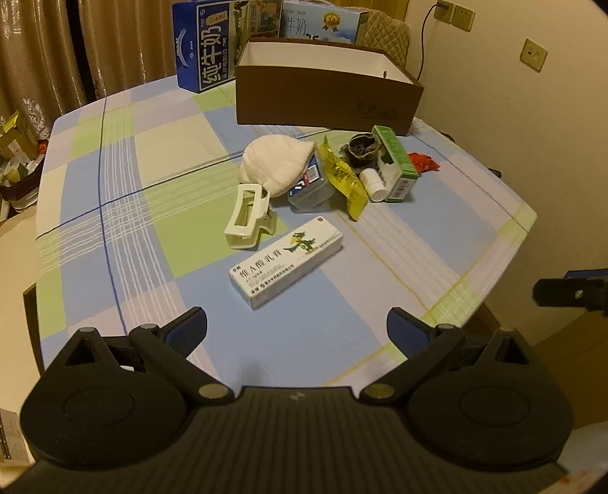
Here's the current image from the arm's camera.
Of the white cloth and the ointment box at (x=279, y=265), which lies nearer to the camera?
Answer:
the ointment box
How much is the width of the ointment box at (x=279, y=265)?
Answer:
4.6 cm
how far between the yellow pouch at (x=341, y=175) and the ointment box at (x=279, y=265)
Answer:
14.7 cm
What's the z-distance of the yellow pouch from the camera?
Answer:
35.0 cm
